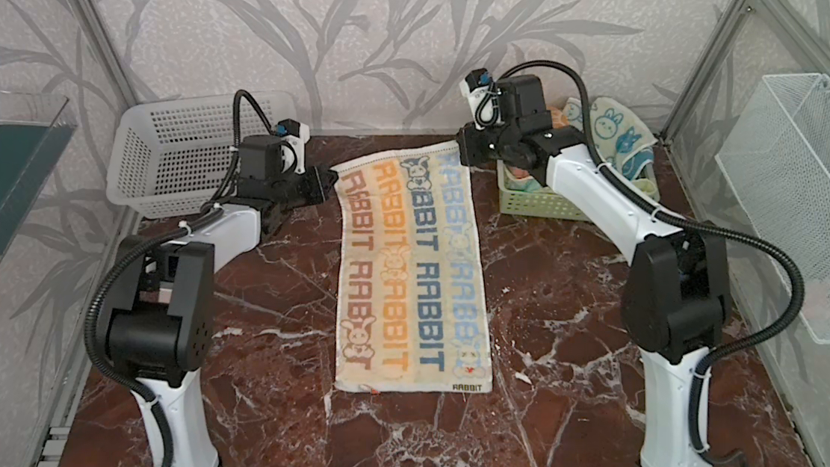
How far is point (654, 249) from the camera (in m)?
0.55
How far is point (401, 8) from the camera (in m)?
1.06
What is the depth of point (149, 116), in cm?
116.8
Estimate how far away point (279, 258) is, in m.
1.04
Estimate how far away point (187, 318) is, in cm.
53.2
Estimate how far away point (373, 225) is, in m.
1.09
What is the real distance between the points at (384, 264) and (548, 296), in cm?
30.4
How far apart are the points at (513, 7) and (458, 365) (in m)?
0.67
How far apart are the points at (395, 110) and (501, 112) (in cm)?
47.5
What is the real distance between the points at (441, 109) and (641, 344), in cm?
74.4
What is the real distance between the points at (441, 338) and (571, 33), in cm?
65.1
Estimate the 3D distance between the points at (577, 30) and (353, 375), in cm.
77.7
